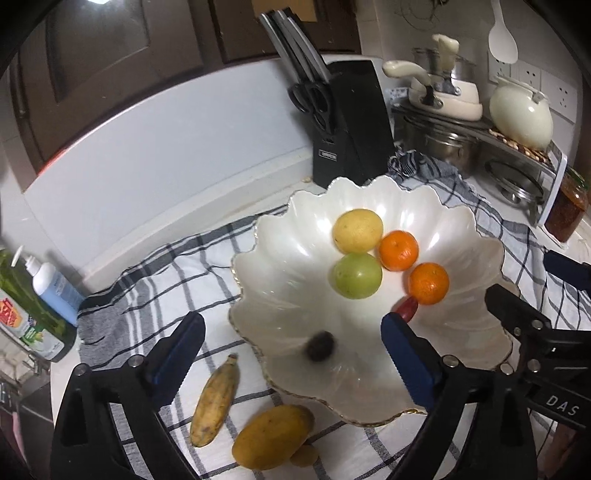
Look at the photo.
| lens-to-red date at pixel 405,308 distance | 20 centimeters |
| range offset the white scalloped bowl at pixel 281,273 behind the small dark round fruit at pixel 320,345 | 6 centimeters |
| the banana at pixel 215,403-the checked cloth at pixel 155,273 closer to camera | the banana |
| the green apple at pixel 357,275 camera distance | 21 centimeters |
| estimated depth of the mango at pixel 273,436 | 13 centimeters |
| the yellow fruit at pixel 357,230/the black knife block at pixel 347,122 farther from lens | the black knife block |
